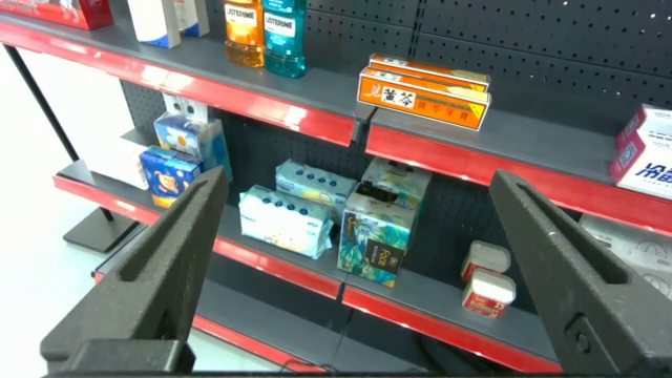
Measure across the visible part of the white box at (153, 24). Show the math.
Actual size ≈ 7.6 cm
Opposite edges: (133, 24), (176, 24)
Size in the image = 176 - 133 = 43 px
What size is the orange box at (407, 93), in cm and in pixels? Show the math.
Actual size ≈ 18.3 cm
Opposite edges: (359, 82), (485, 112)
Size in the image = sqrt((485 - 359)^2 + (112 - 82)^2) = 130 px
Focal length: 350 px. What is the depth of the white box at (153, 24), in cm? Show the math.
Depth = focal length * actual size / size in the image = 350 * 7.6 / 43 = 61.9 cm
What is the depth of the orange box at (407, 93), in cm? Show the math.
Depth = focal length * actual size / size in the image = 350 * 18.3 / 130 = 49.3 cm
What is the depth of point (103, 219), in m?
1.352
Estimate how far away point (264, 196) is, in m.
0.774
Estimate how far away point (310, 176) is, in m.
0.854
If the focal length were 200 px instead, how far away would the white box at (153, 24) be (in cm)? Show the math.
Depth = focal length * actual size / size in the image = 200 * 7.6 / 43 = 35.3 cm
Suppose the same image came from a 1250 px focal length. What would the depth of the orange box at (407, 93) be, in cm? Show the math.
Depth = focal length * actual size / size in the image = 1250 * 18.3 / 130 = 176.0 cm
